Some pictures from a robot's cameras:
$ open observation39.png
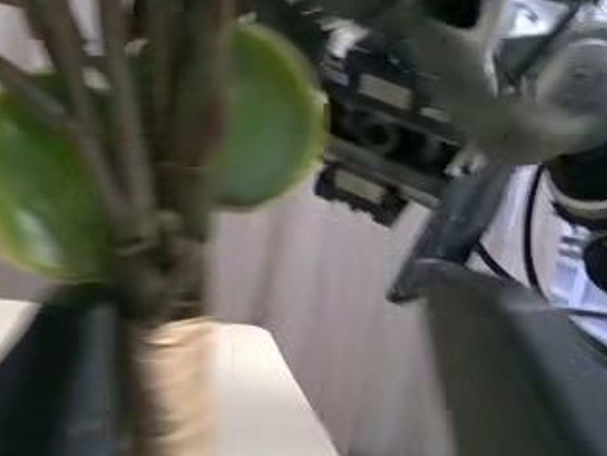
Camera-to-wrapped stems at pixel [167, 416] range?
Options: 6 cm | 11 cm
11 cm
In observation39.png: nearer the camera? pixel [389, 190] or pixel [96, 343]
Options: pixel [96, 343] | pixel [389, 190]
pixel [96, 343]
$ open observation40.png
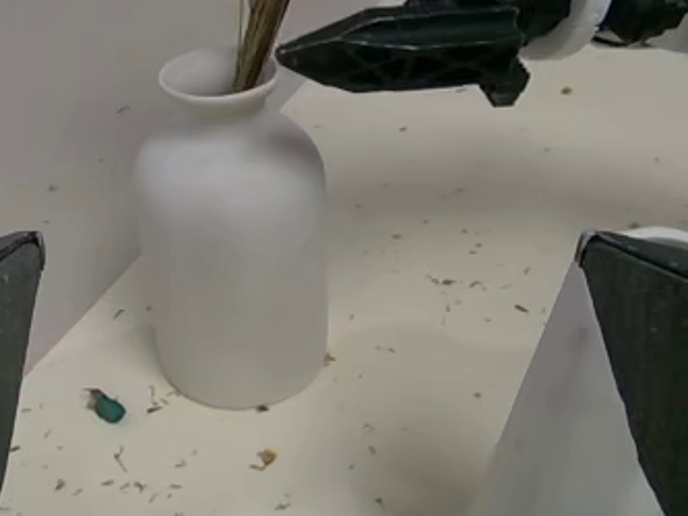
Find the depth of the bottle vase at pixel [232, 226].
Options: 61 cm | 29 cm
29 cm
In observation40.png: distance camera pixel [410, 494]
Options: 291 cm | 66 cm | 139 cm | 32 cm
32 cm
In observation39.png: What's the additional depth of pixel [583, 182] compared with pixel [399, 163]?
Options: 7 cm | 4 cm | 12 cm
12 cm
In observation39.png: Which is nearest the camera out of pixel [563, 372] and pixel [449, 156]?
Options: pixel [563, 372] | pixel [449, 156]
pixel [563, 372]
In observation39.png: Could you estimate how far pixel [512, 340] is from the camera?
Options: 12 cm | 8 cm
8 cm
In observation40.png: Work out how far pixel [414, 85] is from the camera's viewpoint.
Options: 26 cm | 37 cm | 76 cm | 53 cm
26 cm
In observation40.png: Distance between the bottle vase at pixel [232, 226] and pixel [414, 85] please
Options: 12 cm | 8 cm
8 cm
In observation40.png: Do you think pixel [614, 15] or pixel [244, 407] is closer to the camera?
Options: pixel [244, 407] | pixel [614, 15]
pixel [614, 15]
